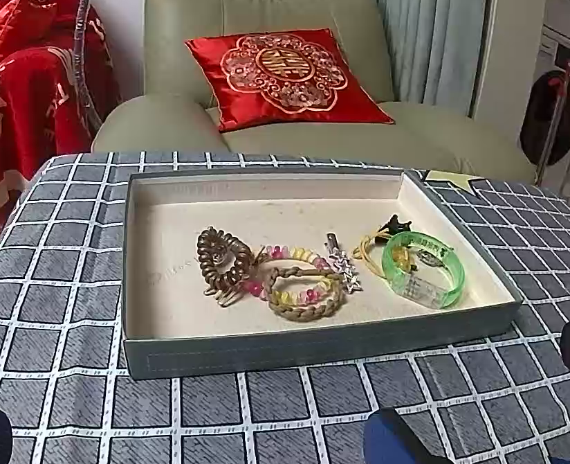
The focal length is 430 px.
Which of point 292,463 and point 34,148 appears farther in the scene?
point 34,148

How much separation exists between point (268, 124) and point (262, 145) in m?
0.112

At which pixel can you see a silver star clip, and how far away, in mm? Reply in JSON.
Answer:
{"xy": [344, 269], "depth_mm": 344}

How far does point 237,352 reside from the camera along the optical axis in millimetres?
234

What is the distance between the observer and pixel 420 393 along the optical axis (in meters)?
0.253

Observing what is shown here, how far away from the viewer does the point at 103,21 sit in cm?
142.2

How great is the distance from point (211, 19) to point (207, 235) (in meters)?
1.034

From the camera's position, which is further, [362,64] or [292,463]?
[362,64]

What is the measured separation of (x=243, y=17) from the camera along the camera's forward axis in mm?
1153

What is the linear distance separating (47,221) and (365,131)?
2.393 feet

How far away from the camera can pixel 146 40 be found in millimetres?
1150

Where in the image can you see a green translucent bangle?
(425, 269)

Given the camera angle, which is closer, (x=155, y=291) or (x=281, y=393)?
(x=281, y=393)

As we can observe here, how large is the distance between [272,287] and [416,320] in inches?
3.98

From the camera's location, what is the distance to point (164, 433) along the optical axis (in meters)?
0.203

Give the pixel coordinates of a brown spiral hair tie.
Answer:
(223, 258)

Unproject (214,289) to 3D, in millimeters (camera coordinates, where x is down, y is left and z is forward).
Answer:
(41, 50, 295)

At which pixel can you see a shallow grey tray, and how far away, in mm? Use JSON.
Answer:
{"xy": [322, 352], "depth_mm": 255}

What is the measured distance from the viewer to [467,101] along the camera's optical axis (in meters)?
1.239

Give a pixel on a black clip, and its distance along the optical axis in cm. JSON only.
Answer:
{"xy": [386, 230], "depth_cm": 37.0}

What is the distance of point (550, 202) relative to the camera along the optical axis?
57.5 cm

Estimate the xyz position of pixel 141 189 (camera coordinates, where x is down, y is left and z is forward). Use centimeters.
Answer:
(-4.2, 13.2, 38.2)
